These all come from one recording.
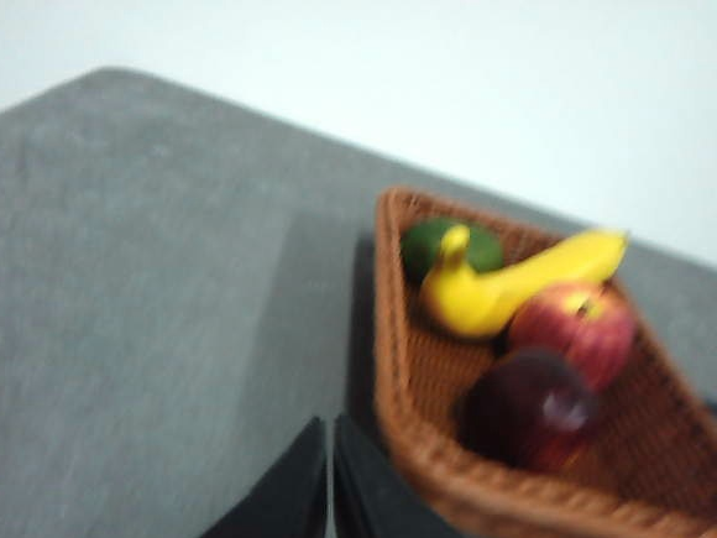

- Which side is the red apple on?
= right
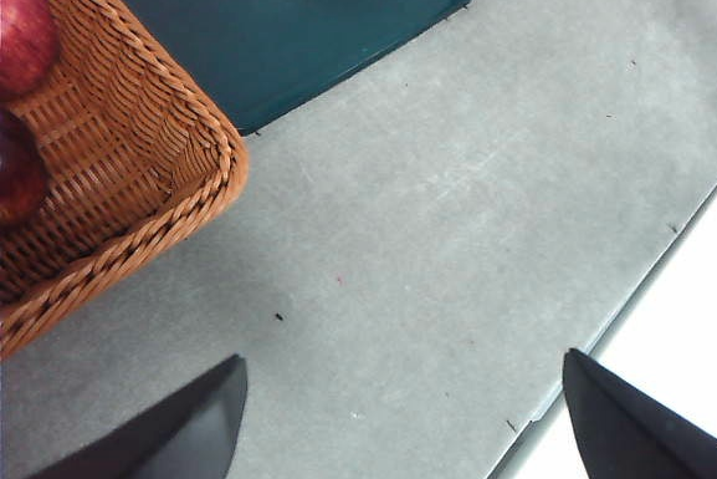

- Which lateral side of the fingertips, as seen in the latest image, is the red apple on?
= left
